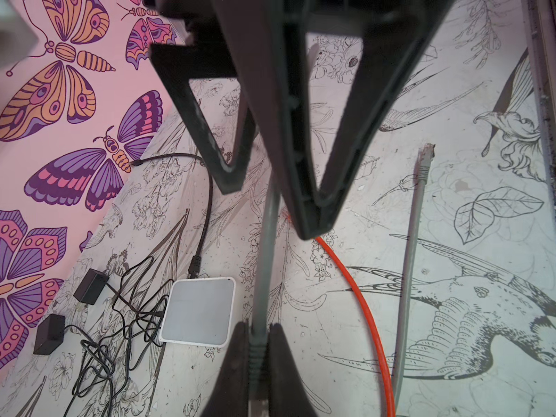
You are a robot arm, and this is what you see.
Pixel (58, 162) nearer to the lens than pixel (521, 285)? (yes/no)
No.
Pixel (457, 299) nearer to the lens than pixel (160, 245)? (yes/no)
Yes.
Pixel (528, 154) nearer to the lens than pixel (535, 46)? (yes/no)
Yes.
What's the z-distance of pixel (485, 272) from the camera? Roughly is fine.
About 208 mm.
